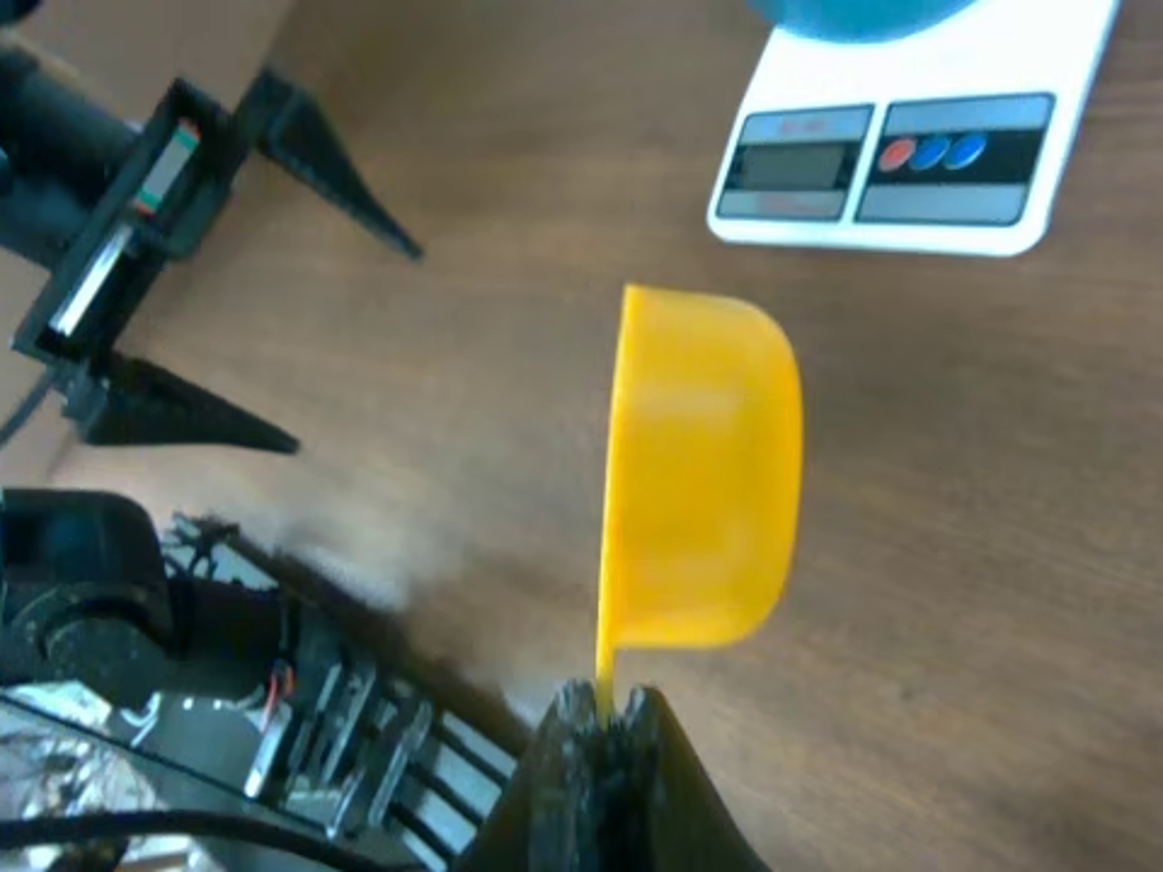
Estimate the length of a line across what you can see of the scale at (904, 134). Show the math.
Physical span ≈ 15.4 cm
Edges: (739, 113), (1076, 129)
Apparent span = √((1076 - 739)² + (129 - 113)²) = 337 px
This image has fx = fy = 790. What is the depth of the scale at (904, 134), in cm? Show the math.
Distance = focal length · physical span / apparent span = 790 · 15.4 / 337 = 36.1 cm
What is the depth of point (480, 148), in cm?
55.8
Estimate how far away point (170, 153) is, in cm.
25.1
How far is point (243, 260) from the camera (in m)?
0.725
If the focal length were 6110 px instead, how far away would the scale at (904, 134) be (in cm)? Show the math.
Distance = focal length · physical span / apparent span = 6110 · 15.4 / 337 = 279.2 cm
